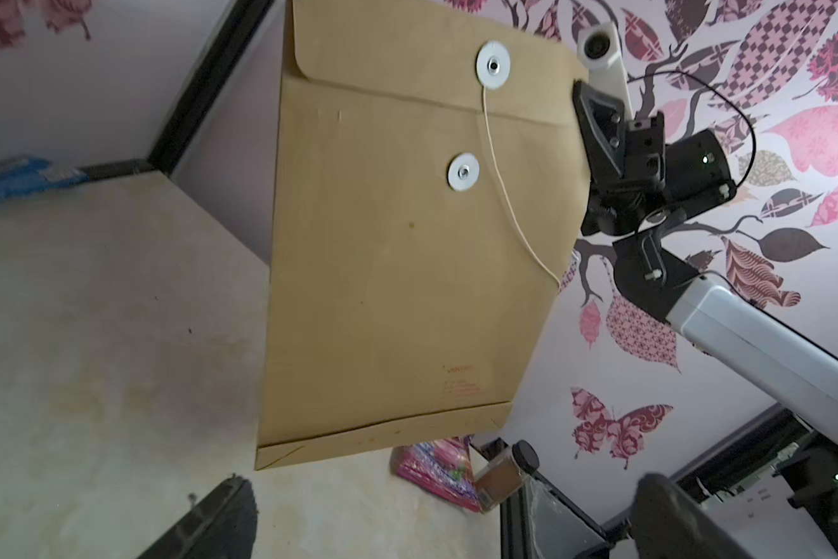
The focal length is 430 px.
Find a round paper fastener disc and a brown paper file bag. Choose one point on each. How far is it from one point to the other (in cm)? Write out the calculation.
Round paper fastener disc: pixel (491, 58), depth ≈ 25.5 cm
Brown paper file bag: pixel (411, 293), depth ≈ 28.9 cm
Offset in the image plane ≈ 14.3 cm
Depth offset = 28.9 − 25.5 = 3.4 cm
Straight-line distance = √(offset in the image plane² + depth offset²) = √(14.3² + 3.4²) = 14.7 cm
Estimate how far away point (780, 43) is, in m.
0.57
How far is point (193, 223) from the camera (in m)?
0.61
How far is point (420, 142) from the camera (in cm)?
24.9
